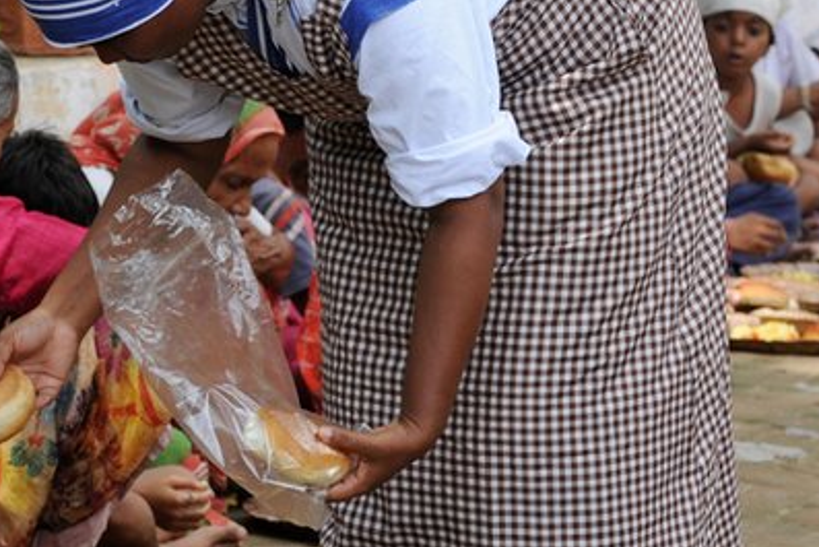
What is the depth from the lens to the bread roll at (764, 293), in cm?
757.0
